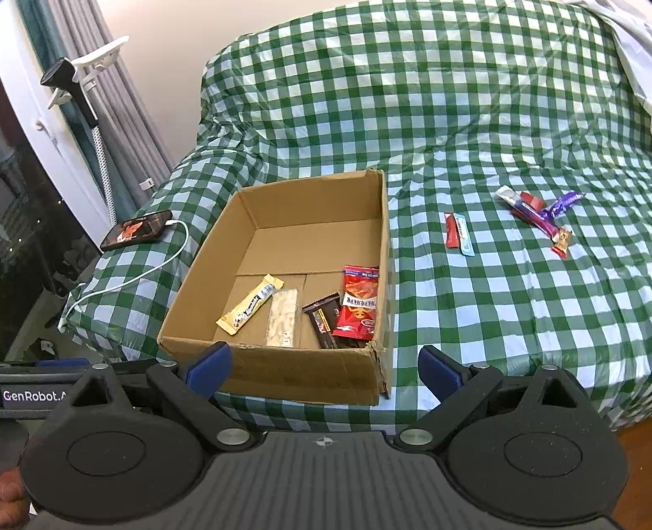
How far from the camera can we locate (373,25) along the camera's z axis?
0.59m

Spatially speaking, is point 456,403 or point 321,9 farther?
point 321,9

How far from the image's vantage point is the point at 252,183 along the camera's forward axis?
30.06 inches

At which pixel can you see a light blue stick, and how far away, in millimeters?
(465,236), 515 millimeters

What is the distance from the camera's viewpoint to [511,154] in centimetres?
64.7

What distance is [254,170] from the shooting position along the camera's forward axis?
2.511ft

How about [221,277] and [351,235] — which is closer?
[221,277]

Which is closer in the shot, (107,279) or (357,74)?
(107,279)

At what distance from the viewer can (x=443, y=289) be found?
1.478ft

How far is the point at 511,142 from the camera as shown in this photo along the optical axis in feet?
2.12

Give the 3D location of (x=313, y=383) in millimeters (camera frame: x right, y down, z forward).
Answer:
(-14, 138, 343)

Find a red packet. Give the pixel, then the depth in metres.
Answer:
(358, 307), 0.418 metres

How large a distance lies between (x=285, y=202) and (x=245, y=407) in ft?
1.22

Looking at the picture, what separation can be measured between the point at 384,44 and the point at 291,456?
81.9 centimetres

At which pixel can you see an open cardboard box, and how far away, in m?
(287, 370), 0.330 m

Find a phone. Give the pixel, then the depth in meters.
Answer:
[137,230], 0.494 meters

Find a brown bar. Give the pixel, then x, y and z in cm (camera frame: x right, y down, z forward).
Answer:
[324, 324], at (-0.2, 8.0, 41.3)

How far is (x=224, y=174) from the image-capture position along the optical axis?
67.6 centimetres

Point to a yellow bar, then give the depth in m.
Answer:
(250,303), 0.469 m

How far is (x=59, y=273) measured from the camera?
1.83m

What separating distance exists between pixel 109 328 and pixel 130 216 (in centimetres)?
69.5

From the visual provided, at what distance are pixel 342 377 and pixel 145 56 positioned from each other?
121.0cm

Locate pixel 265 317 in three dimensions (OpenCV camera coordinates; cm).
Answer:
(-9.3, 8.1, 46.9)
